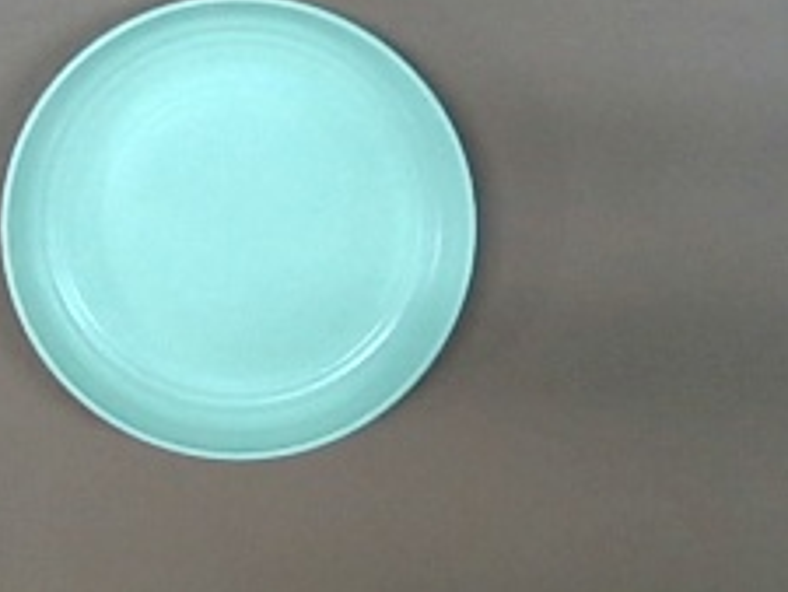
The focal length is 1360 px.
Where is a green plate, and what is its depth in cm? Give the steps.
Position in the image: (243, 222)
Endpoints: (1, 227), (474, 227)
Size in pixels = 474 - 1 = 473 px
Actual size ≈ 20.0 cm
Distance from the camera = focal length * actual size / size in pixels = 1360 * 20.0 / 473 = 57.5 cm
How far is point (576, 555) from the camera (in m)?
0.62
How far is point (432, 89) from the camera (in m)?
0.59
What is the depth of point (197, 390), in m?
0.60
